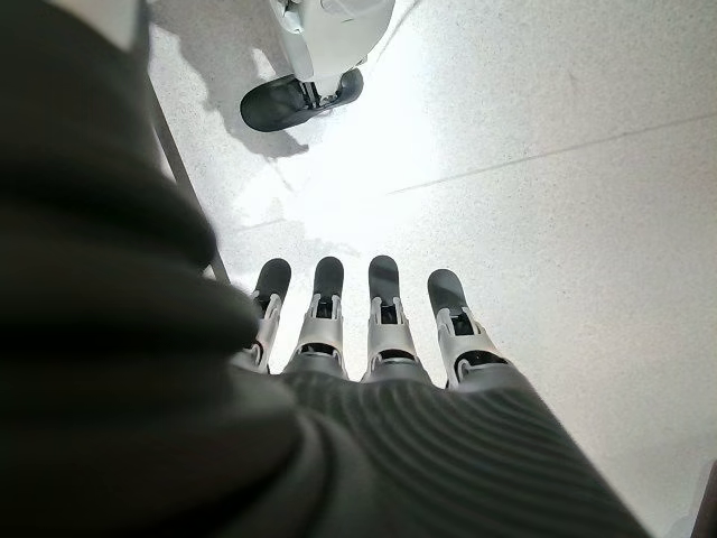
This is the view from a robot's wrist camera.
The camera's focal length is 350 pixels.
(1) How far from the camera would you say point (575, 421) is in inches?
Solution: The depth is 26.4 in.
(2) Tell me the distance from the viewpoint to point (295, 212). In inches, please.
Solution: Close to 21.6 in.
(3) camera to point (667, 243) distance pls
In inches, please.
Solution: Roughly 22.7 in.
(4) Give the depth of point (706, 74) relative to the camera. In inches, please.
Solution: It's about 19.8 in away.
(5) Can you tell how far point (513, 267) is from the camera in inches?
Solution: Depth: 22.9 in.
(6) In this picture, how far from the camera is point (706, 99) in inches?
Solution: Around 20.2 in.
(7) Please report the distance between the lens and point (670, 521). In inches, please.
Solution: The depth is 29.8 in.
